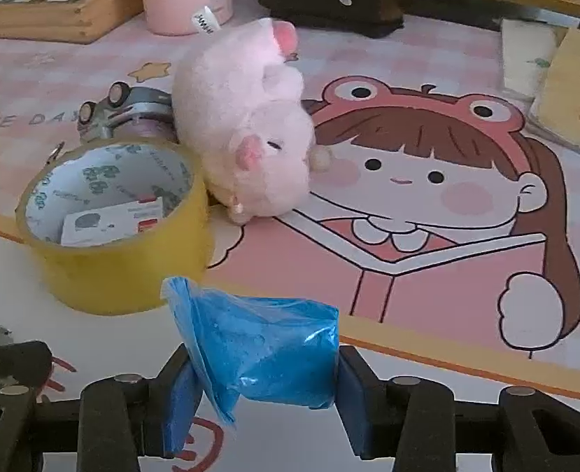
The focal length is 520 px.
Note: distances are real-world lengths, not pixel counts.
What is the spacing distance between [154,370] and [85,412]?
0.133 m

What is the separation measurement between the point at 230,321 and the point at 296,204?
0.131 metres

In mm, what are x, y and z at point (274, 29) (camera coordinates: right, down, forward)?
(-7, -106, 256)

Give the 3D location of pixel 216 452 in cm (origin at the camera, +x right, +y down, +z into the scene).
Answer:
(-2.7, 8.0, 18.1)

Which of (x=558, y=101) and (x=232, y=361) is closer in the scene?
(x=232, y=361)

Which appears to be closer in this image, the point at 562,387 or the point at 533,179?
the point at 562,387

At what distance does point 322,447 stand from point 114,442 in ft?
0.411

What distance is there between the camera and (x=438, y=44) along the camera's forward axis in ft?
1.339

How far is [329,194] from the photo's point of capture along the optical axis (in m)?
0.279

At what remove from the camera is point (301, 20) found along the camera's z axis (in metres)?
0.443

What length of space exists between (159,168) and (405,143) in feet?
0.480

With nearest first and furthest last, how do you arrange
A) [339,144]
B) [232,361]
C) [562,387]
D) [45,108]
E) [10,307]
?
1. [232,361]
2. [562,387]
3. [10,307]
4. [339,144]
5. [45,108]

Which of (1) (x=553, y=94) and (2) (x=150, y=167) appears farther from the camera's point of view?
(1) (x=553, y=94)

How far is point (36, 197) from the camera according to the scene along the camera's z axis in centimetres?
23.0

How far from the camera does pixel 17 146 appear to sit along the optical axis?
1.100 feet

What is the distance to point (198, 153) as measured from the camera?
246 millimetres

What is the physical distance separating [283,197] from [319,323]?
0.118m

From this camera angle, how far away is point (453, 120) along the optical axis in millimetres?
326

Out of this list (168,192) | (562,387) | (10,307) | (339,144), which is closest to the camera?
(562,387)

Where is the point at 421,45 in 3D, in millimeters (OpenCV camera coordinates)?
(111, -158, 407)

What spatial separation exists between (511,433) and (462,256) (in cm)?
17.7

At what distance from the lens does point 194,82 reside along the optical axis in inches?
9.81

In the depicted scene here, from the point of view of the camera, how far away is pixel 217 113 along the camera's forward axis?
24.1 cm
